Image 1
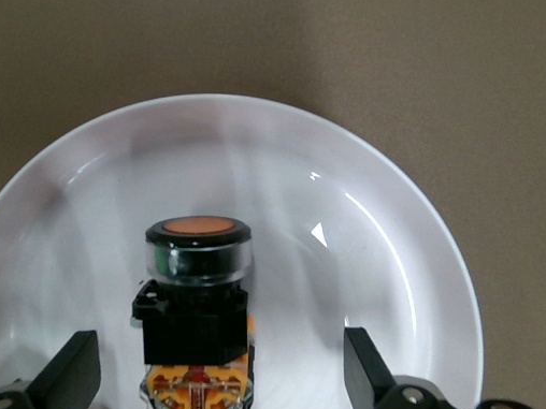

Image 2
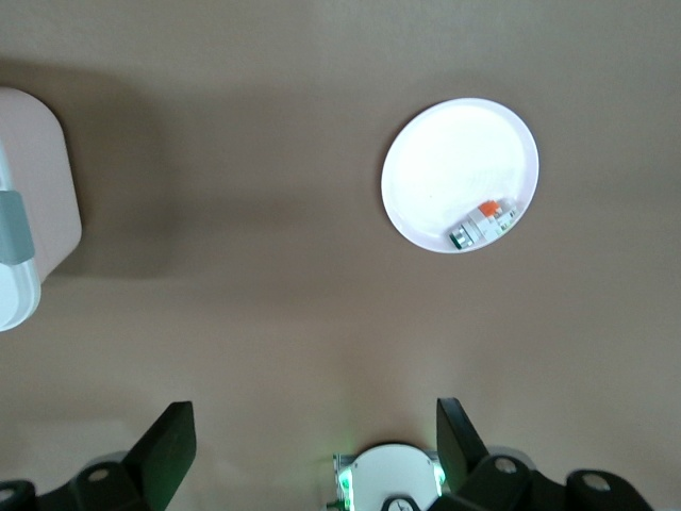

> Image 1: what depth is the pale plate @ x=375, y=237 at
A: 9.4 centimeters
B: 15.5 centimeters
B
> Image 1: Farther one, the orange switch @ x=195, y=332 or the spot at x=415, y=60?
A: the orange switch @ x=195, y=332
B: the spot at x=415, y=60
B
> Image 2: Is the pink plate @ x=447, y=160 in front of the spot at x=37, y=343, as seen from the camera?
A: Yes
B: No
A
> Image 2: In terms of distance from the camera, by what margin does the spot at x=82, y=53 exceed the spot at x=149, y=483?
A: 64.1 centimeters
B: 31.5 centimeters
B
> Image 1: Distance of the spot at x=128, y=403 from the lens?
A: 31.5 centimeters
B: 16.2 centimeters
B
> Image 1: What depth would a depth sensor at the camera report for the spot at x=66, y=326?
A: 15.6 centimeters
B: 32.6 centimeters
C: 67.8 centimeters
A
